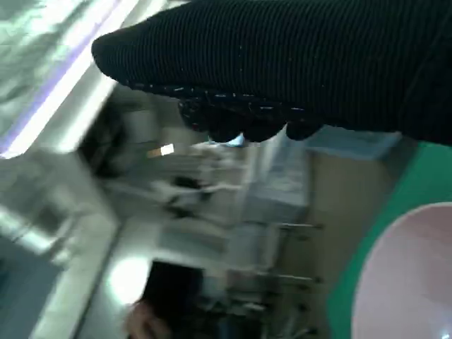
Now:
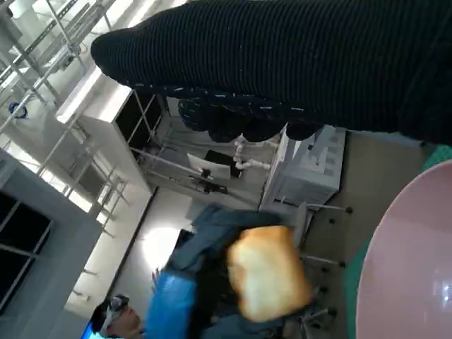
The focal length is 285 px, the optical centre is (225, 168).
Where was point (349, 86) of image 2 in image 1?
on the gripper
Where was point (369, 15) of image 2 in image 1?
on the gripper
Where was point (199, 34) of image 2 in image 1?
moved
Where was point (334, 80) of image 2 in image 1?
on the gripper
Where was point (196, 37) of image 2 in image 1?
moved
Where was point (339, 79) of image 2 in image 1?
on the gripper
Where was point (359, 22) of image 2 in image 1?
on the gripper
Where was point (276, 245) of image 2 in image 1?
moved
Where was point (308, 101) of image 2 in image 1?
on the gripper
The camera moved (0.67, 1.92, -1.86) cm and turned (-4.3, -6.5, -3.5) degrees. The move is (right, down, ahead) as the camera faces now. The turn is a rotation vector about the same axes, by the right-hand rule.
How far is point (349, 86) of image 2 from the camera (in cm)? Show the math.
In image 1: it moves with the camera, so can't triangulate
Estimated depth ~ 6.6 cm
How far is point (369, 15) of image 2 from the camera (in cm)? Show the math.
In image 1: it moves with the camera, so can't triangulate
Estimated depth ~ 6.2 cm
